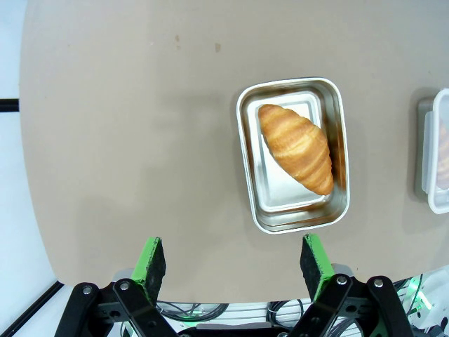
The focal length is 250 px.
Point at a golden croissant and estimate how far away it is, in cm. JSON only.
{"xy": [297, 143], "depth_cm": 29.2}
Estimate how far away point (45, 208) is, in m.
0.39
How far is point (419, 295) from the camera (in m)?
0.51
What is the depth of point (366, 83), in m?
0.32
